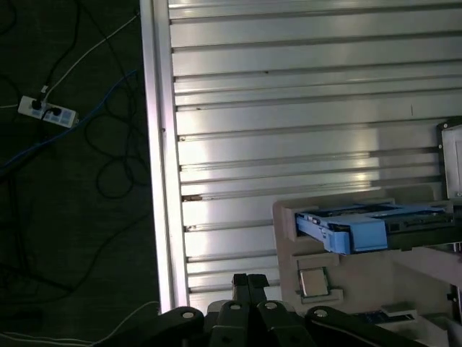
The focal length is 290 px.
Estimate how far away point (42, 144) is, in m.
1.182
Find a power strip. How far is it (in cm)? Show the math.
Pixel: (66, 118)
Opposite edges: (20, 104), (77, 121)
Apparent span = √((77 - 20)² + (121 - 104)²) = 59 px
Actual span ≈ 25.0 cm
Depth = focal length × actual span / apparent span = 290 × 25.0 / 59 = 122.9 cm
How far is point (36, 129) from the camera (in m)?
1.188
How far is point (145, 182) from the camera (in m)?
1.195
